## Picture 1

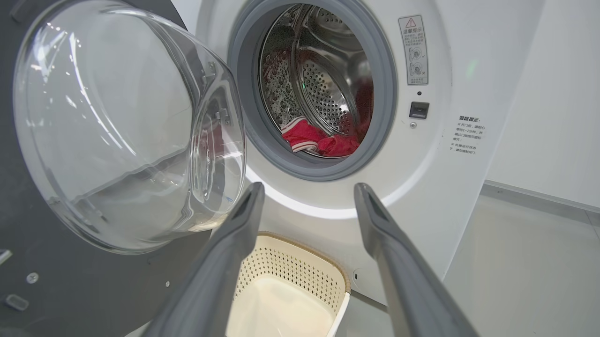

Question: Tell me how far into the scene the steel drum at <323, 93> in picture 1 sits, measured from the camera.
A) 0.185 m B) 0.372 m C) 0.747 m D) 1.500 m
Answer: C

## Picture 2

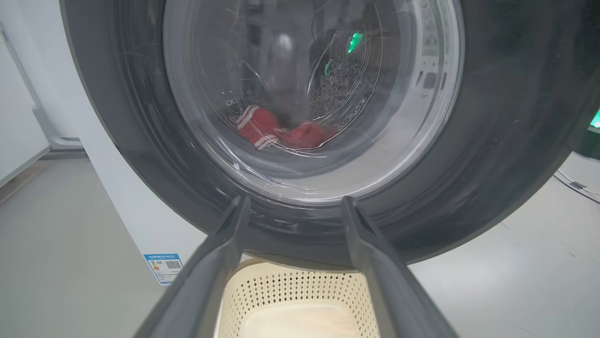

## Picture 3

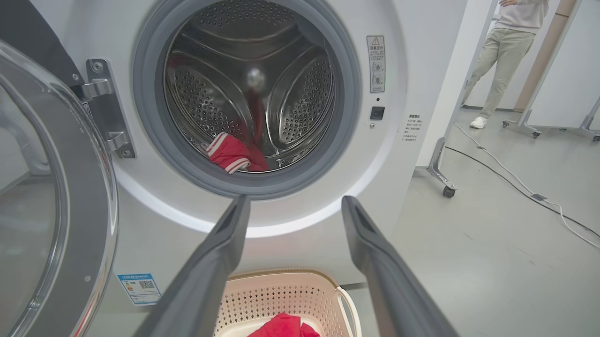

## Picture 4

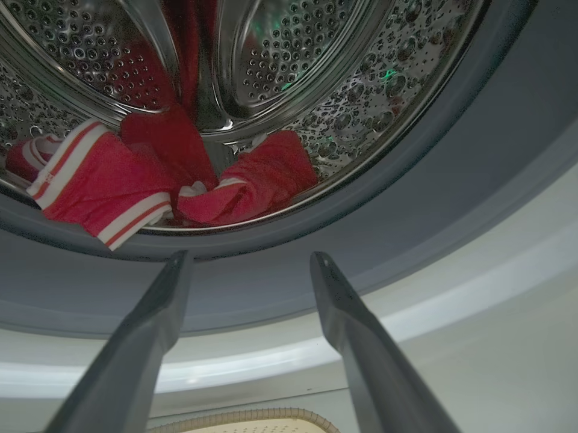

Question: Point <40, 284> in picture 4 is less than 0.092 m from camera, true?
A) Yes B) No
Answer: B

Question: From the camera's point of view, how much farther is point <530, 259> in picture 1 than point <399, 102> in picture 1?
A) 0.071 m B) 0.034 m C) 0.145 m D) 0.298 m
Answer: D

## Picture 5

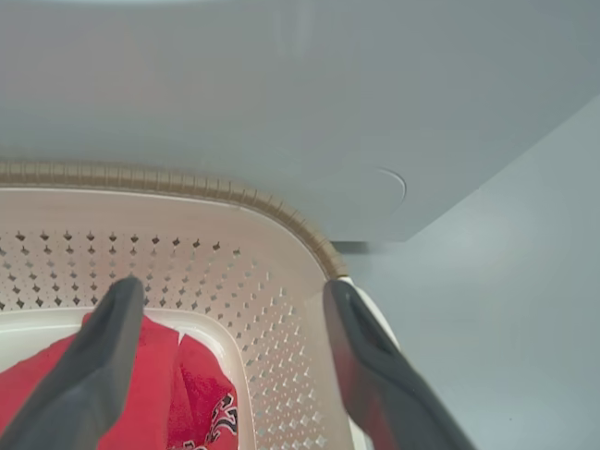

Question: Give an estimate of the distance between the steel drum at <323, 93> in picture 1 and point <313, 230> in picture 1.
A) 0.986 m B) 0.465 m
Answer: B

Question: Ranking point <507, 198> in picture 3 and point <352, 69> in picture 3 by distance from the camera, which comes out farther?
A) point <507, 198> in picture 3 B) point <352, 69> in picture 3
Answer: A

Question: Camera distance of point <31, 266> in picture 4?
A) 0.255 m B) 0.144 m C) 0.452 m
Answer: B

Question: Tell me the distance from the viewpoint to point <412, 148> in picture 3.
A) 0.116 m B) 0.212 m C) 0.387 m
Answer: C

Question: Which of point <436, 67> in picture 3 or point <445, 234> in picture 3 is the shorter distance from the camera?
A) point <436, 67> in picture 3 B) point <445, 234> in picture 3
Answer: A

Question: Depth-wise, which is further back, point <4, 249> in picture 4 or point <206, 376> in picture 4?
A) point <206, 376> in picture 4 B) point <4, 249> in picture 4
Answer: A

